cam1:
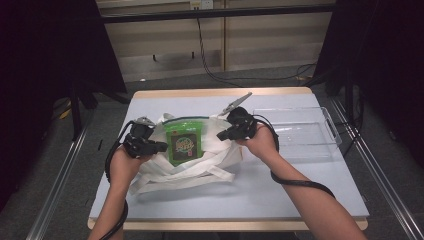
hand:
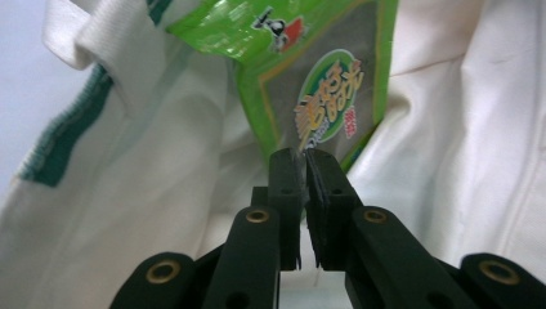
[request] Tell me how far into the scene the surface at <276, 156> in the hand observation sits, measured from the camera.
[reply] 10.4 cm
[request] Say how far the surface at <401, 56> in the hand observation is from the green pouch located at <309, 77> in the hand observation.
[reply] 12.1 cm
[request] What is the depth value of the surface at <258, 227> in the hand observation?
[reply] 6.8 cm
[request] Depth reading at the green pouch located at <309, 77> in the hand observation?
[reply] 12.9 cm
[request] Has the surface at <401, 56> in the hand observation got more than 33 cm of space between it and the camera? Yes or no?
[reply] No
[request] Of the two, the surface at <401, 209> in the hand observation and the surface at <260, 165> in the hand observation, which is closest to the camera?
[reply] The surface at <401, 209> in the hand observation
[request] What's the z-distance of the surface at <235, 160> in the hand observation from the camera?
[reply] 19.4 cm
